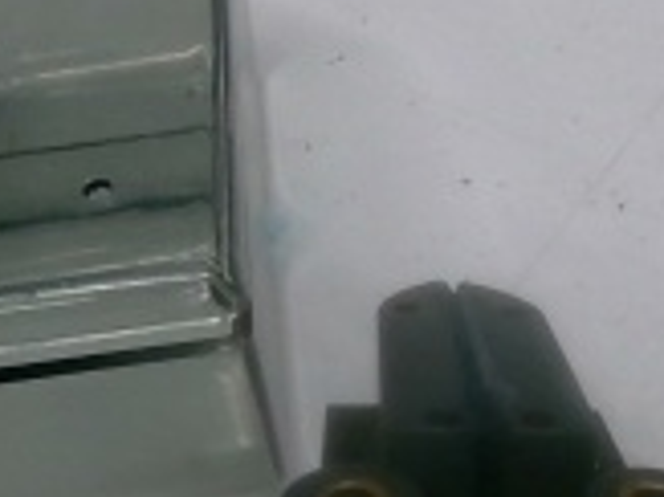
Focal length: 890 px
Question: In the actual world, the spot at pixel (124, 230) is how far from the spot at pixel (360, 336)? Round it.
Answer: 6 cm

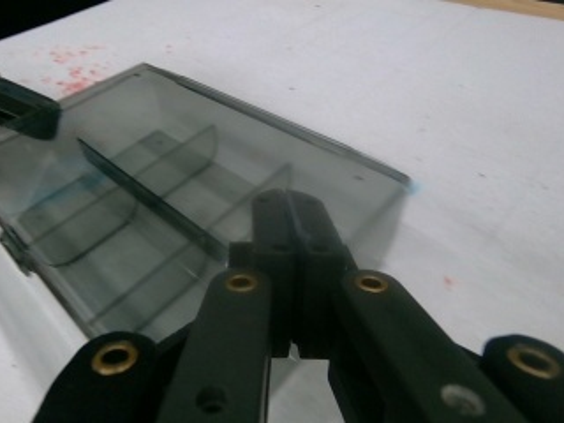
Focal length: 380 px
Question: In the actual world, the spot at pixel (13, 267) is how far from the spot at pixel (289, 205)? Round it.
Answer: 17 cm

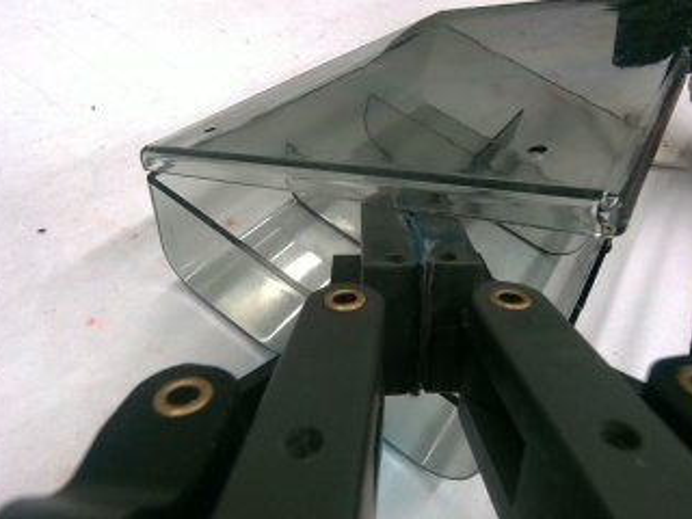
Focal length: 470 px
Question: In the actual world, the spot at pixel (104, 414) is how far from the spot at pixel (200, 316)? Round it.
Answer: 4 cm

